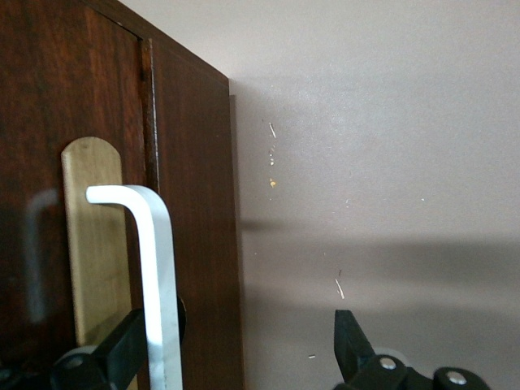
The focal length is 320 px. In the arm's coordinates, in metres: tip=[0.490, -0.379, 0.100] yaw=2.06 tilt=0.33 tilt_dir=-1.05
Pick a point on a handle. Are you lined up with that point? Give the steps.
Handle: pixel (158, 275)
Spot straight below the gripper: (291, 259)
Error right in the picture ≈ -0.016 m
Error up in the picture ≈ 0.037 m, after correcting for the viewing angle (in raw pixels, the point is below the landing spot)
Picture right, in the arm's axes = (cos(yaw), sin(yaw)) = (cos(2.06), sin(2.06)) = (-0.470, 0.883)
Picture up, in the arm's axes = (-sin(yaw), cos(yaw)) = (-0.883, -0.470)
Move = error right * picture right + error up * picture up = -0.016 * (-0.470, 0.883) + 0.037 * (-0.883, -0.470) = (-0.025, -0.032) m
Target = tip + move = (0.490, -0.379) + (-0.025, -0.032) = (0.465, -0.411) m
Distance to move = sqrt((-0.025)^2 + (-0.032)^2) = 0.041 m
Lined up (within 0.02 m)? 0.041 >= 0.02, so no
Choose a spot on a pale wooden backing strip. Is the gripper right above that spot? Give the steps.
Pale wooden backing strip: pixel (94, 243)
Spot straight below the gripper: (291, 259)
Error right in the picture ≈ -0.044 m
Error up in the picture ≈ 0.049 m
Picture right, in the arm's axes = (cos(yaw), sin(yaw)) = (cos(2.06), sin(2.06)) = (-0.470, 0.883)
Picture up, in the arm's axes = (-sin(yaw), cos(yaw)) = (-0.883, -0.470)
Move = error right * picture right + error up * picture up = -0.044 * (-0.470, 0.883) + 0.049 * (-0.883, -0.470) = (-0.023, -0.062) m
Target = tip + move = (0.490, -0.379) + (-0.023, -0.062) = (0.467, -0.441) m
Distance to move = sqrt((-0.023)^2 + (-0.062)^2) = 0.066 m
Lined up (within 0.02 m)? 0.066 >= 0.02, so no
